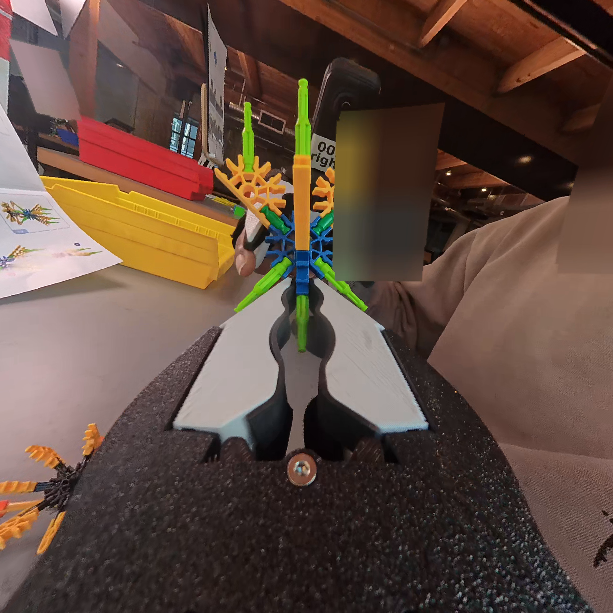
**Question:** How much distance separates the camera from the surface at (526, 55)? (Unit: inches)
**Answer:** Its depth is about 119.4 in.

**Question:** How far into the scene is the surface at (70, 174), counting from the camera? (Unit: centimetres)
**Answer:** Around 66.6 cm.

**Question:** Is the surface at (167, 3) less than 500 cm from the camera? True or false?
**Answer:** true

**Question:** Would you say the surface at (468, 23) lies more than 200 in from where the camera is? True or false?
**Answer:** false

